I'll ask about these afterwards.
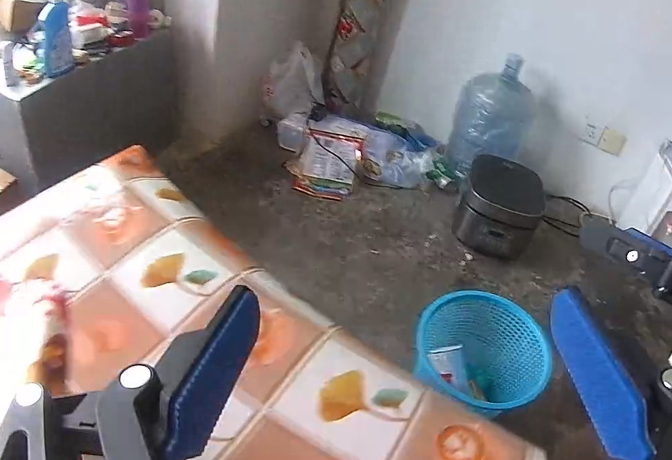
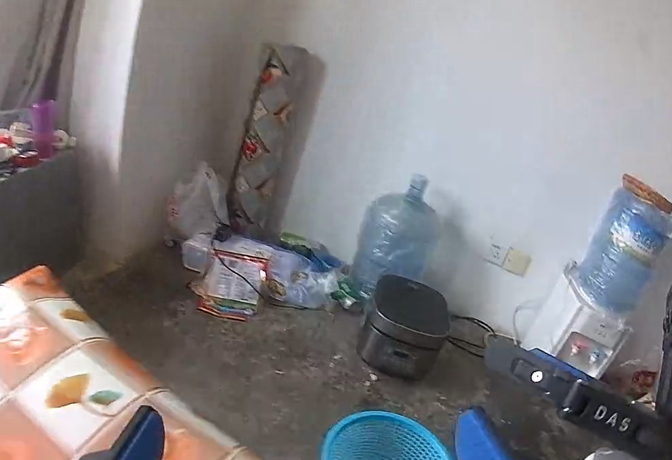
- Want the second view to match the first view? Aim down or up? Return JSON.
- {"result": "down"}
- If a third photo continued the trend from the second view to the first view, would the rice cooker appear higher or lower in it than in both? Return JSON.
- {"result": "higher"}
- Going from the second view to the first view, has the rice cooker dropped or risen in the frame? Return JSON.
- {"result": "risen"}
